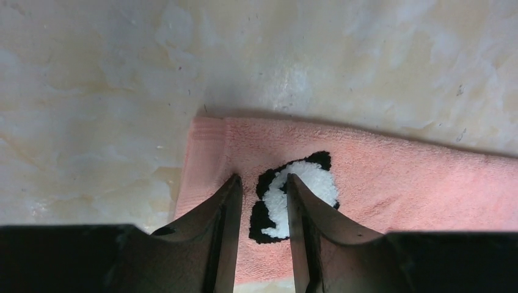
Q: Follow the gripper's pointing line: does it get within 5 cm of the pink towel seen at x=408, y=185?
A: No.
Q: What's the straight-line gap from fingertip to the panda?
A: 3.2 cm.
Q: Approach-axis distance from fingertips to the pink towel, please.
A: 1.9 cm.
